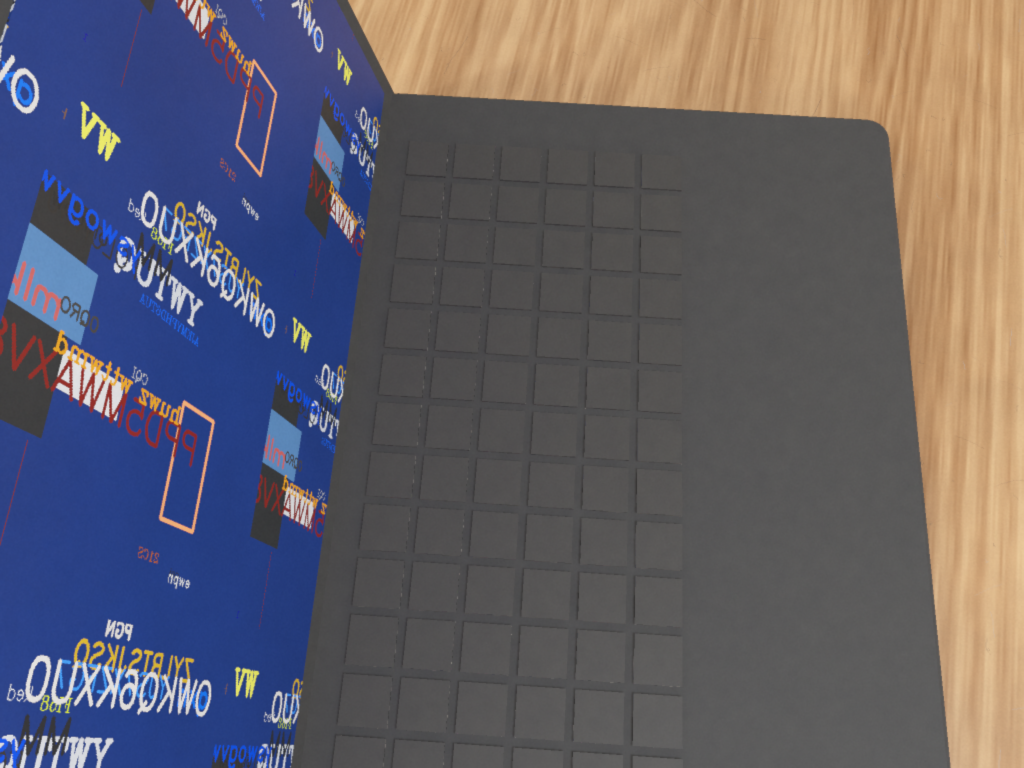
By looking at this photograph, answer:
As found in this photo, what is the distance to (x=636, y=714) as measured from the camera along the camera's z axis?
30.1cm

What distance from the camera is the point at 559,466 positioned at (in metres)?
0.331

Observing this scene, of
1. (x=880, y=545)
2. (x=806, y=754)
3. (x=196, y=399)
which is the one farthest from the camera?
(x=880, y=545)

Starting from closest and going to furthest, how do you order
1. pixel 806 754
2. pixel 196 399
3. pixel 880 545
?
1. pixel 196 399
2. pixel 806 754
3. pixel 880 545

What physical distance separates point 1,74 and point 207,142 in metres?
0.073

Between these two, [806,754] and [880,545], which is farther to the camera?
[880,545]

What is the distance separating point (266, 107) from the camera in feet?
0.918

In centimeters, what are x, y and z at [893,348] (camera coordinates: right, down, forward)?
(14.3, -1.3, 34.9)

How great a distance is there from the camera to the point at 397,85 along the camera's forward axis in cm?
40.7

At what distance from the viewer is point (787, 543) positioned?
0.322 m

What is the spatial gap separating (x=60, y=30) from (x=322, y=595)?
0.191 m

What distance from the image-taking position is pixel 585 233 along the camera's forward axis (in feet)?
1.203

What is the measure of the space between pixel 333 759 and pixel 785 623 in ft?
0.507

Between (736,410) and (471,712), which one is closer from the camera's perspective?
(471,712)

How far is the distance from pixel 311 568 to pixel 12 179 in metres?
0.164

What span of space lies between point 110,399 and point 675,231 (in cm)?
23.1

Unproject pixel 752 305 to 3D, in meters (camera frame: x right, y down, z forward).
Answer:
(0.092, -0.030, 0.356)

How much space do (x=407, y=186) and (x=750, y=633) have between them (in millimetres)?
212

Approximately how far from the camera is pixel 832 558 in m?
0.321

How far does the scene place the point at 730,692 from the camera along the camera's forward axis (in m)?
0.305

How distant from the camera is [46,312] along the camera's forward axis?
0.613 ft

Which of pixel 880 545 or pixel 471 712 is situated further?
pixel 880 545

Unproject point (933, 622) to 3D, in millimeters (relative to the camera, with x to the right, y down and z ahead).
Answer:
(142, 80, 313)
